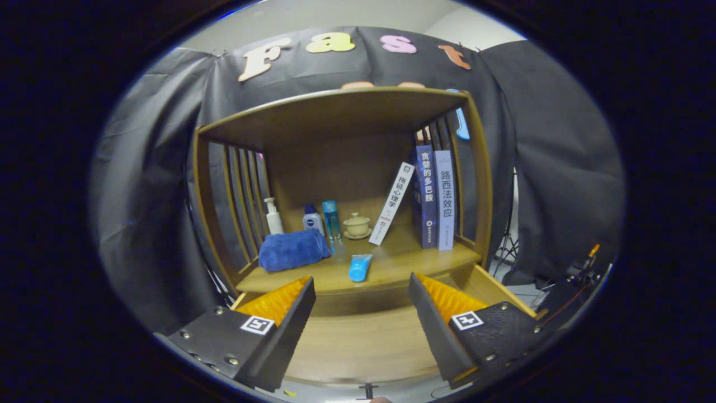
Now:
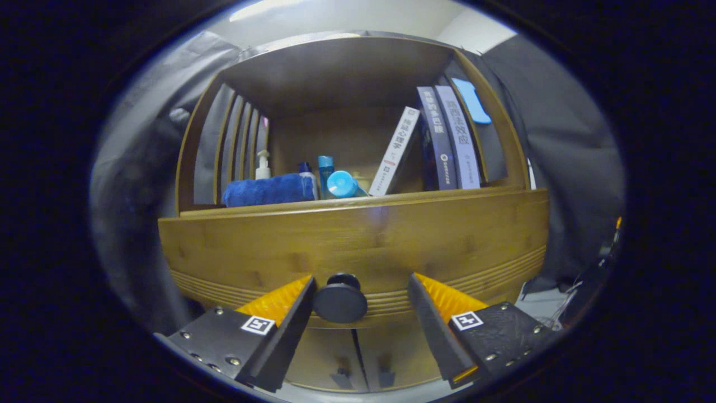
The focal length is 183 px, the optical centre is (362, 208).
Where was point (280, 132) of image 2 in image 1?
[277, 166]
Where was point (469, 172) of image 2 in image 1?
[446, 238]
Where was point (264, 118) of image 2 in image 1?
[259, 155]
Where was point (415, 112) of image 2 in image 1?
[410, 169]
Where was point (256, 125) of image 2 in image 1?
[255, 169]
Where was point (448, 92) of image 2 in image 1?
[446, 160]
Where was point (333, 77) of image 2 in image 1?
[328, 122]
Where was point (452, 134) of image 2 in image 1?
[439, 204]
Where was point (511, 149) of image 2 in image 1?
[484, 229]
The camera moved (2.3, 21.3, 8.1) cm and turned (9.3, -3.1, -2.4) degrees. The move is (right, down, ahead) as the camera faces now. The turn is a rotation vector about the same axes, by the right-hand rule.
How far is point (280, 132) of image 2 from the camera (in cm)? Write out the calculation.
Match in image 1: (277, 166)
Lens distortion: too large to triangulate
Estimated depth ≈ 51.8 cm
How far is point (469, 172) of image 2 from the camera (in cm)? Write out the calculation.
Match in image 1: (446, 238)
Lens distortion: too large to triangulate
Estimated depth ≈ 26.8 cm
